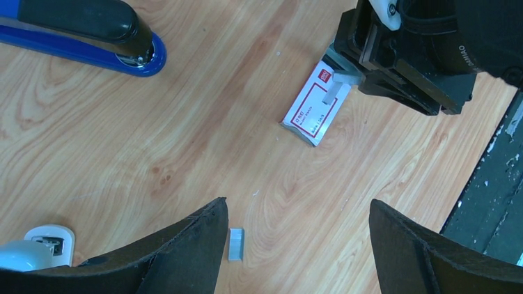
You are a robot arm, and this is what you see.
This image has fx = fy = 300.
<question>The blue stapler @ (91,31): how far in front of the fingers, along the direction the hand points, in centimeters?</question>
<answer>9.3 centimeters from the fingertips.</answer>
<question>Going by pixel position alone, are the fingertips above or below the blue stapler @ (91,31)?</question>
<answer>In the photo, the fingertips are below the blue stapler @ (91,31).</answer>
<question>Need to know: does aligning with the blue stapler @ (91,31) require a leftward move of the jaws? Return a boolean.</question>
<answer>True</answer>
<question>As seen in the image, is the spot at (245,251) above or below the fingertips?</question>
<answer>The spot at (245,251) appears below the fingertips in the image.</answer>
